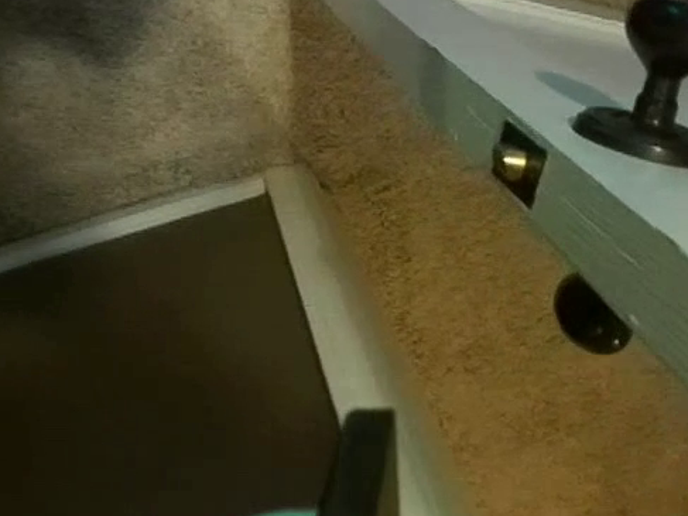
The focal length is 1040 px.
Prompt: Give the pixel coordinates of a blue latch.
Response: I don't see the blue latch anywhere in the frame.

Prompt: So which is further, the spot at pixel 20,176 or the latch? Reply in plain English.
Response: The spot at pixel 20,176.

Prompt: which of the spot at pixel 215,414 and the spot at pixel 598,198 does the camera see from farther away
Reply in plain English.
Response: The farther one is the spot at pixel 215,414.

